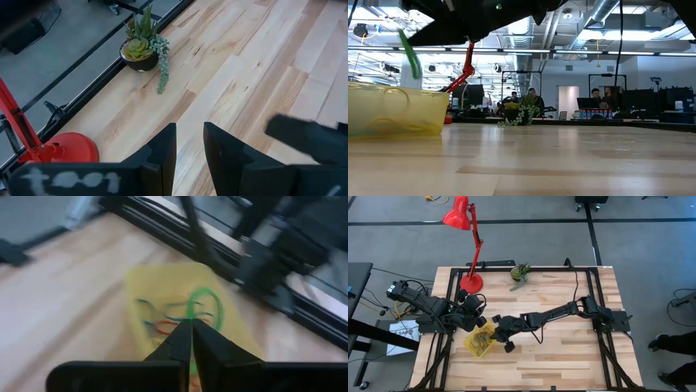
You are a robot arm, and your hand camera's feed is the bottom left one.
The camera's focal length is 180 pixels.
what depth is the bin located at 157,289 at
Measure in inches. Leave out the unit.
10.5
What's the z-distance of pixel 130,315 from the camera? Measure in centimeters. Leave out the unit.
24.9
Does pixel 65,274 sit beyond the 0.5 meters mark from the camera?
no
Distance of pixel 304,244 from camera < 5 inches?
no
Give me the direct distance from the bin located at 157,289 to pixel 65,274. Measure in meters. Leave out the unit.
0.135
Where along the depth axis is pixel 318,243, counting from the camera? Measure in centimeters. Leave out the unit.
25.6
